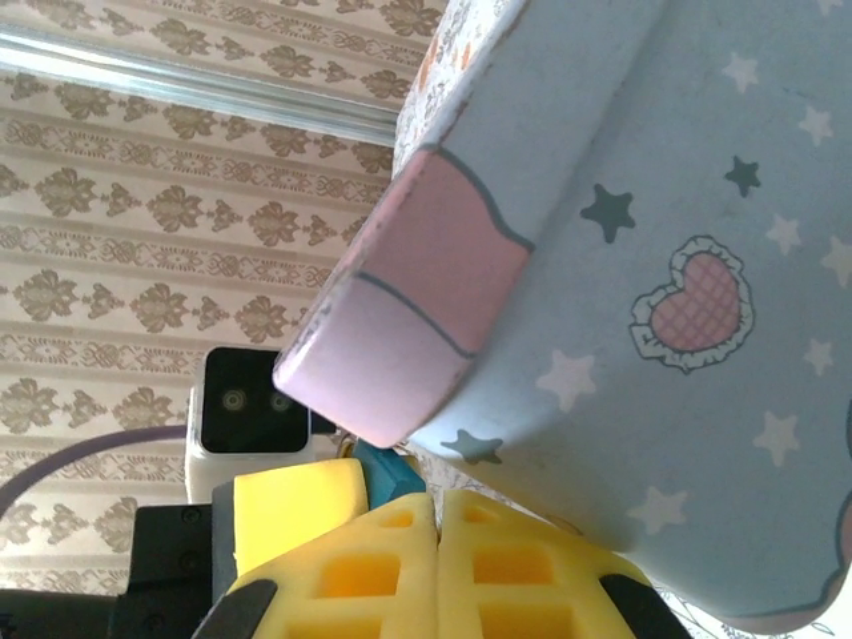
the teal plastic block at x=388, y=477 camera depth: 0.116m
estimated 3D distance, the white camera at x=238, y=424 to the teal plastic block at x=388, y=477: 0.100m
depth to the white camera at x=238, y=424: 0.194m
